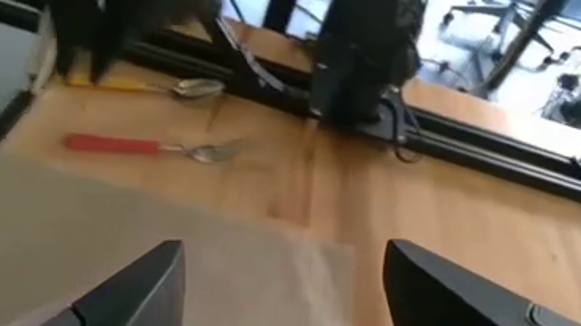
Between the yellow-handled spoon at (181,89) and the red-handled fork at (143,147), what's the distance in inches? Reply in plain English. roughly 4.6 inches
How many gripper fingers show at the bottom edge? Two gripper fingers
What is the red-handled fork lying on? The red-handled fork is lying on a wooden surface.
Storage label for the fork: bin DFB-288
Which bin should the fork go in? The fork should go in bin DFB-288.
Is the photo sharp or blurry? Somewhat blurry
